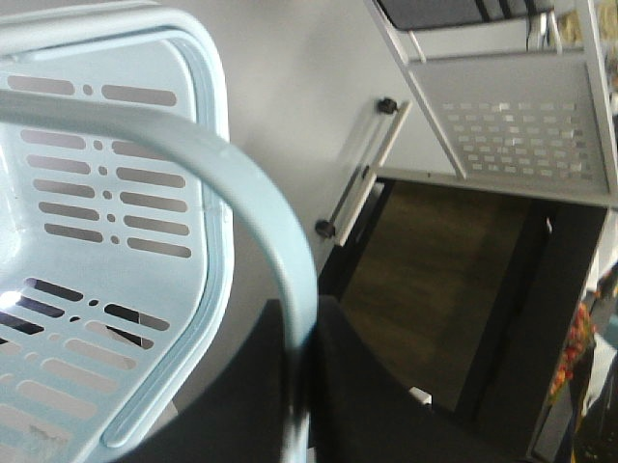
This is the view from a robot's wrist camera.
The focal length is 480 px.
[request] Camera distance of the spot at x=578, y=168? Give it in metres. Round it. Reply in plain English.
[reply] The distance between the lens and the spot at x=578, y=168 is 1.09 m.
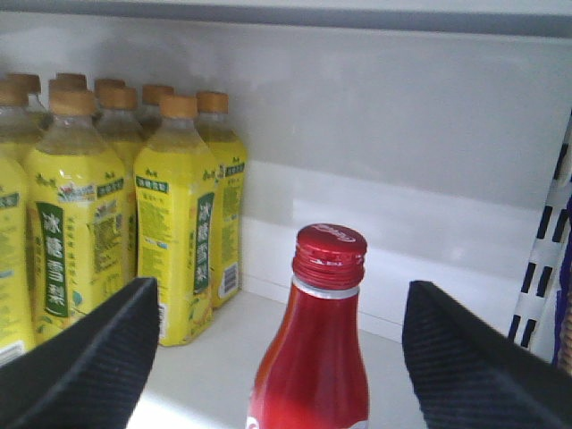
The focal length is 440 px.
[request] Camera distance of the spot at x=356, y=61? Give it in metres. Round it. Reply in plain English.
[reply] The distance between the lens and the spot at x=356, y=61 is 0.39 m.
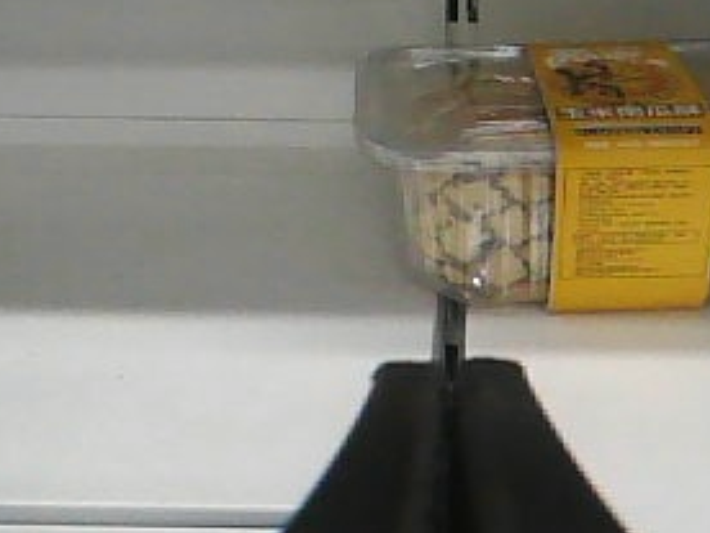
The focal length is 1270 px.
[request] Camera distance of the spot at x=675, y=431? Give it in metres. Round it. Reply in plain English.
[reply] The distance between the lens and the spot at x=675, y=431 is 0.50 m.
